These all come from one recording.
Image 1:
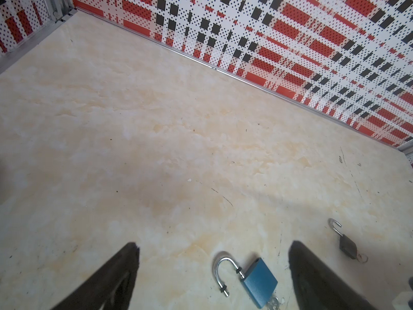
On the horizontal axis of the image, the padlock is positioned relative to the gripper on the right.
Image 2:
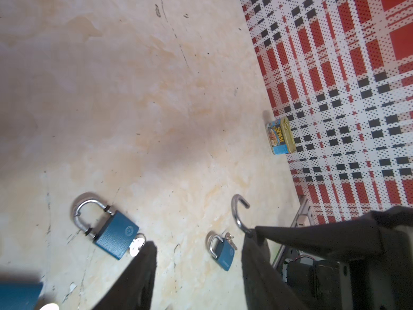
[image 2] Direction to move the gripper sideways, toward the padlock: left.
